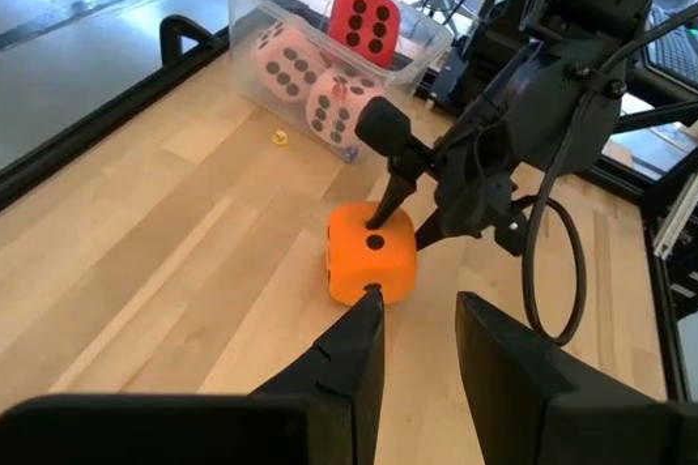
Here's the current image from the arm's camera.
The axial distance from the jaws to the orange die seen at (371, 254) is 257 millimeters.
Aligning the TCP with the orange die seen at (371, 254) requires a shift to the left.
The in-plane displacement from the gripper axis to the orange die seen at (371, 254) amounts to 15 millimeters left and 88 millimeters down.
